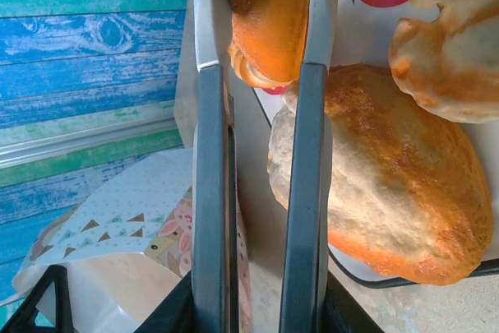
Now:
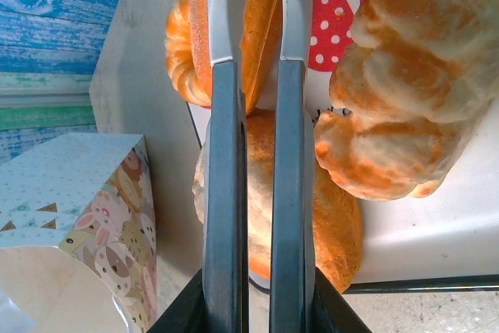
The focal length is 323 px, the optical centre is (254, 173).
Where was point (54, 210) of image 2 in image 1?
[142, 219]
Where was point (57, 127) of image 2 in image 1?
[152, 152]
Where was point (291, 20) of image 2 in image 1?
moved
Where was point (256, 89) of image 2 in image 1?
hidden
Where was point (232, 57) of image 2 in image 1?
moved
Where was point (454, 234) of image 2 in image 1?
out of view
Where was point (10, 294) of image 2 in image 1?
[119, 302]
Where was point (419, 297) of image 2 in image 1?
out of view
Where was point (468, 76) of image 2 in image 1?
out of view
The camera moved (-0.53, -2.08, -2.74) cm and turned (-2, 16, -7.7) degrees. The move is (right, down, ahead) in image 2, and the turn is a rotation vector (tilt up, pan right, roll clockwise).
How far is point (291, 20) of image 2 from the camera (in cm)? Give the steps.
Same point in image 1: it moved, so can't triangulate
Depth ≈ 8.7 cm
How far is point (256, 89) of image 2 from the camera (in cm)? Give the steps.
Same point in image 1: hidden, so can't triangulate
Depth ≈ 18.5 cm
